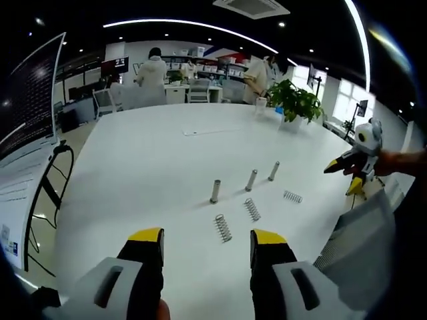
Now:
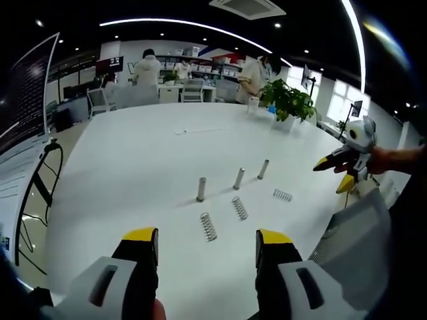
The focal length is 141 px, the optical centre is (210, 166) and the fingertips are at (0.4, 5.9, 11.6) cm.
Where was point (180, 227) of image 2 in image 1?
[194, 229]
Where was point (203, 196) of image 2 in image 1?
[216, 198]
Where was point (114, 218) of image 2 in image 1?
[124, 220]
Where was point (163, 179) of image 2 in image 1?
[175, 181]
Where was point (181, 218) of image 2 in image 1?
[195, 220]
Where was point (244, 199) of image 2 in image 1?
[256, 201]
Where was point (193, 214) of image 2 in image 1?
[206, 216]
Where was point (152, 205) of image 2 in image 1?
[164, 208]
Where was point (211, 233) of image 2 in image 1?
[226, 234]
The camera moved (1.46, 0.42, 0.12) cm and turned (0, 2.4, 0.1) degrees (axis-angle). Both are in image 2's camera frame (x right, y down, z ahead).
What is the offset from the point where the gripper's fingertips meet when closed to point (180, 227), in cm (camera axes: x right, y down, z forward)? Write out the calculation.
Match in image 1: (194, 229)
Lens distortion: small
With the camera's turn undone = (194, 229) rotated by (0, -2.4, -0.1) degrees = (188, 229)
Parallax in x = 188 - 180 = 8 px, too small to triangulate
Depth by eye: about 23.2 cm
Right of the camera: about -5.3 cm
Down from the camera: about 10.9 cm
Offset = (right, down, depth) - fingertips = (-5.3, 10.9, 23.2) - (0.4, 5.9, 11.6) = (-5.7, 5.0, 11.6) cm
Between the fingers? no
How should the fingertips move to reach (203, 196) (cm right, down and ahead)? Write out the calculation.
Match in image 1: (216, 198)
Lens distortion: small
With the camera's turn undone = (216, 198) rotated by (0, -2.4, -0.1) degrees = (210, 198)
Parallax in x = 210 - 203 = 7 px, too small to triangulate
Depth by eye: about 28.4 cm
Right of the camera = (x - centre x) * depth / focal length = (203 - 210) * 28.4 / 141 = -1.4 cm
Down from the camera = (y - centre y) * depth / focal length = (196 - 166) * 28.4 / 141 = 6.0 cm
Offset = (right, down, depth) - fingertips = (-1.4, 6.0, 28.4) - (0.4, 5.9, 11.6) = (-1.8, 0.1, 16.8) cm
Between the fingers? no
